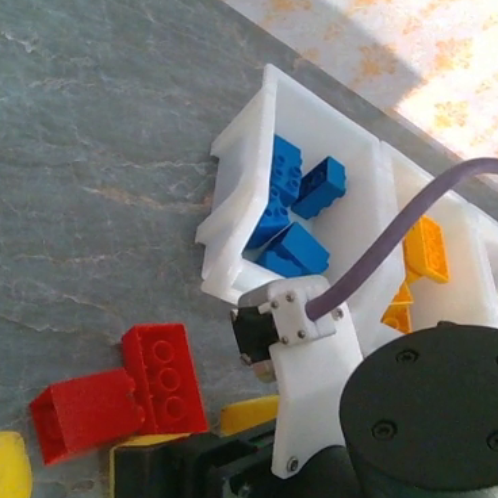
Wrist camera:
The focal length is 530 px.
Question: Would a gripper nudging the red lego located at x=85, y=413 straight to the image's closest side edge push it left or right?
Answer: Left.

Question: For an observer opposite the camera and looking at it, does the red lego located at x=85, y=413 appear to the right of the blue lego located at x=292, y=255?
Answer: Yes.

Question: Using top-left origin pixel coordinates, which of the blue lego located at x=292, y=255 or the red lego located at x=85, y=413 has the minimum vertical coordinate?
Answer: The blue lego.

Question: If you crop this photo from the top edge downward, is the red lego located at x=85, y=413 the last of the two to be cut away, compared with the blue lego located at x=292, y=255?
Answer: Yes.

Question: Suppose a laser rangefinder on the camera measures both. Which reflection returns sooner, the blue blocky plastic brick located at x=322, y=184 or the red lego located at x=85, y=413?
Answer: The red lego.

